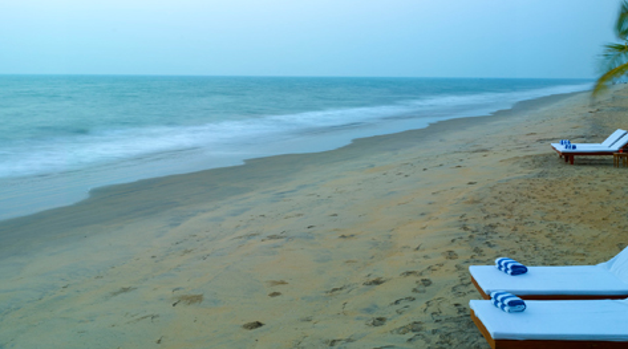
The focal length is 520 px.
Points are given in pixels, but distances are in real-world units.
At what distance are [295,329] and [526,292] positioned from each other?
1.93m

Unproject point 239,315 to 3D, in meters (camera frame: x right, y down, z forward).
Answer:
(-0.72, 1.34, 5.05)

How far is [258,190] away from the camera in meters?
10.7

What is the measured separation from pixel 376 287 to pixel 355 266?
27.4 inches

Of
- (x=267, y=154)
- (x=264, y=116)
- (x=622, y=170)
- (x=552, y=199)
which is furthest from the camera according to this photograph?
(x=264, y=116)

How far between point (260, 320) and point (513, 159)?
907cm

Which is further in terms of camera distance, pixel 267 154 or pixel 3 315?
pixel 267 154

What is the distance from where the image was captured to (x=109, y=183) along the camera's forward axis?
12.0m

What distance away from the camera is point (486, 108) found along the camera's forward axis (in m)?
41.0

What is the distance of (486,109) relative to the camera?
3938 cm

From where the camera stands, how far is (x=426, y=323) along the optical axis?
14.8 feet

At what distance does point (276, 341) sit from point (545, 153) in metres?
10.5

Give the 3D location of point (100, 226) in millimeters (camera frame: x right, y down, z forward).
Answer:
(-3473, 835, 8396)

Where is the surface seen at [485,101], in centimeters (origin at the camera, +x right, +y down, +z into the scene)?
(1655, -714, 5140)

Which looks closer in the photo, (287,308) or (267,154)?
(287,308)

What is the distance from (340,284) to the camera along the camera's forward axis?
5558mm

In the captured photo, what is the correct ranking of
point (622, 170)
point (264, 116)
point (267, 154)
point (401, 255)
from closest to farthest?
point (401, 255) < point (622, 170) < point (267, 154) < point (264, 116)

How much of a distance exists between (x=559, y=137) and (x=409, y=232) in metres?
11.9

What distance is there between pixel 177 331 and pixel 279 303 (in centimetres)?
102

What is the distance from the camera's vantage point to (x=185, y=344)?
14.9 ft

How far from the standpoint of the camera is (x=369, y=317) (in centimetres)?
472

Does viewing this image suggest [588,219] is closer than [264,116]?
Yes

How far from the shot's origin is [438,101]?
165 feet
